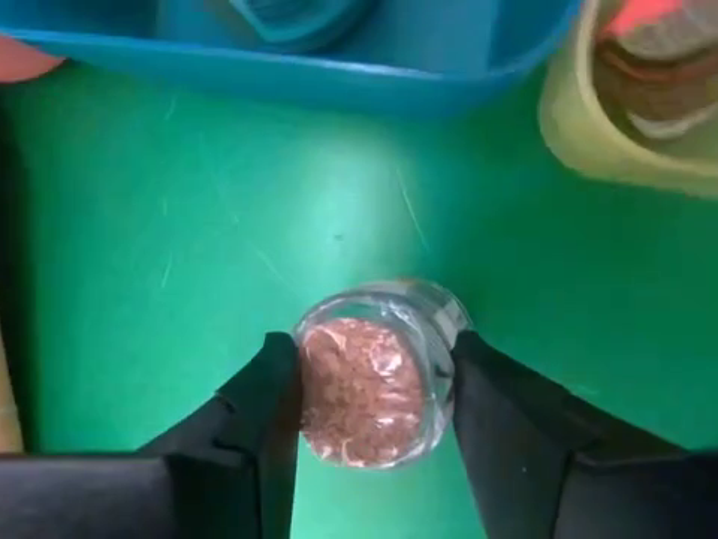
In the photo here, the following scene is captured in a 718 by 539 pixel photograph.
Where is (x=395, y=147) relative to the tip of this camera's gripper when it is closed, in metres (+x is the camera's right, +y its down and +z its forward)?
(0.008, -0.058, 0.043)

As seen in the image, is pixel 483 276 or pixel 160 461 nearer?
pixel 160 461

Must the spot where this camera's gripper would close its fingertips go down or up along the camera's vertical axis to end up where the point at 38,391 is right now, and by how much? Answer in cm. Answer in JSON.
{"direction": "down", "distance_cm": 2.7}

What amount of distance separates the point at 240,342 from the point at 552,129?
0.119 meters

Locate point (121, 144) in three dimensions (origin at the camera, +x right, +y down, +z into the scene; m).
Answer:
(-0.082, -0.043, 0.161)

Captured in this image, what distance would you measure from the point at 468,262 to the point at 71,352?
0.486 ft

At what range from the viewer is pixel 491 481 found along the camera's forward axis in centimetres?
8.1

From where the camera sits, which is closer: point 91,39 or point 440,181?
point 91,39

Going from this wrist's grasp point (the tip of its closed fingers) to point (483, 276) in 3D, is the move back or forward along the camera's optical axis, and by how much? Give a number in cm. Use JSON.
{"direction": "forward", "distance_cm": 4.6}

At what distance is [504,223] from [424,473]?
0.089m

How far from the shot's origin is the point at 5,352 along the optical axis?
6.96 inches

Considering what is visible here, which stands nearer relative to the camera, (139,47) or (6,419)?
(139,47)

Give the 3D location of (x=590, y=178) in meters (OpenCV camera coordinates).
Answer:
(0.069, -0.027, 0.149)

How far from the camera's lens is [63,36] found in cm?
8.9

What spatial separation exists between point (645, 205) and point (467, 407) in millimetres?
98

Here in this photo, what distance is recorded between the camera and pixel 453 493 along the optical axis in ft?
0.547

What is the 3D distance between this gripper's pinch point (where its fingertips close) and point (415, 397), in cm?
1.9

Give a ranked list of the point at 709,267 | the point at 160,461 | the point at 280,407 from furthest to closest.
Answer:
the point at 709,267
the point at 280,407
the point at 160,461

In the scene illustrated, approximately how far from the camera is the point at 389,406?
0.308 feet

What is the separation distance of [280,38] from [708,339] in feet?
0.514

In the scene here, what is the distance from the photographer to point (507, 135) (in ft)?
0.490

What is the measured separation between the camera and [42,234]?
0.169 m

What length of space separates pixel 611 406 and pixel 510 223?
0.066m

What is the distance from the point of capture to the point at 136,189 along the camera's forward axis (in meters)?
0.163

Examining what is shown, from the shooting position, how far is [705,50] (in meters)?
0.109

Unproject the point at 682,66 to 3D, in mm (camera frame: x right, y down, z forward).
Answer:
(73, -46, 114)

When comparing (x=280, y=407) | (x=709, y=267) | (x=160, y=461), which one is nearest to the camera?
(x=160, y=461)
